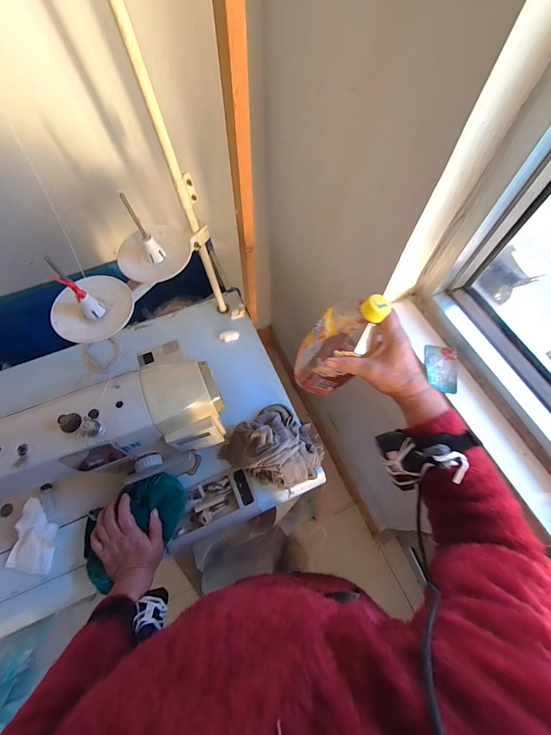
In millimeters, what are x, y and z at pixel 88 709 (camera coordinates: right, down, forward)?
(-142, 259, 230)

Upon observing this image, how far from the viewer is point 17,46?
1.713 ft

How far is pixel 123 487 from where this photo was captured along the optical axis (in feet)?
1.871

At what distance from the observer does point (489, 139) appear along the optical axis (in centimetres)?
35.6

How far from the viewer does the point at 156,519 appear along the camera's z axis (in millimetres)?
543

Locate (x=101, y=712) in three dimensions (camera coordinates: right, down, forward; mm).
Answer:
(-129, 255, 224)

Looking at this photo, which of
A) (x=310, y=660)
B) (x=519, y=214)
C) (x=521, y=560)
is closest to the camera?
(x=310, y=660)

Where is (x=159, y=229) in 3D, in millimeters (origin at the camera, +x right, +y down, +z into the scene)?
(-203, -242, 533)

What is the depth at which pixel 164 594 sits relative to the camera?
482 mm

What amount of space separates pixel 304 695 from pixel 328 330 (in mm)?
339

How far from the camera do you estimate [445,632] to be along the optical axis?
8.11 inches

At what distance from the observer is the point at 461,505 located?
33.0 centimetres

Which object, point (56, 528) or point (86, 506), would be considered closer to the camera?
point (56, 528)

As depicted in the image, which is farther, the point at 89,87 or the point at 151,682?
the point at 89,87

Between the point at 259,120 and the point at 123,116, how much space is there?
0.311 m

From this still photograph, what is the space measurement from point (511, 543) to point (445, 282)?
41.0 centimetres

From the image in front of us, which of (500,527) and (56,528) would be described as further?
(56,528)

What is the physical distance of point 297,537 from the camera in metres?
1.183

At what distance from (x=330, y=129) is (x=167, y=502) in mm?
745

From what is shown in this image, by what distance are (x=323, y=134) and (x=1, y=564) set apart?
100.9 cm

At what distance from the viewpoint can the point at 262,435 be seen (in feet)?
1.906

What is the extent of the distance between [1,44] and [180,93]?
0.298 m

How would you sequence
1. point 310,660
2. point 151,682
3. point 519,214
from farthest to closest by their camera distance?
point 519,214
point 151,682
point 310,660
